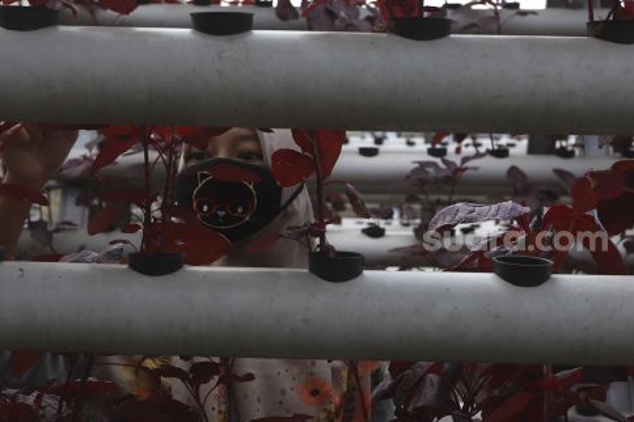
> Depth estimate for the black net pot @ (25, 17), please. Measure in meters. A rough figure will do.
1.4 m.
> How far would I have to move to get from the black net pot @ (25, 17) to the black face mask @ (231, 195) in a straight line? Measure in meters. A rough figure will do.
0.7 m.
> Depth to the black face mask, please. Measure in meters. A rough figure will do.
2.0 m.
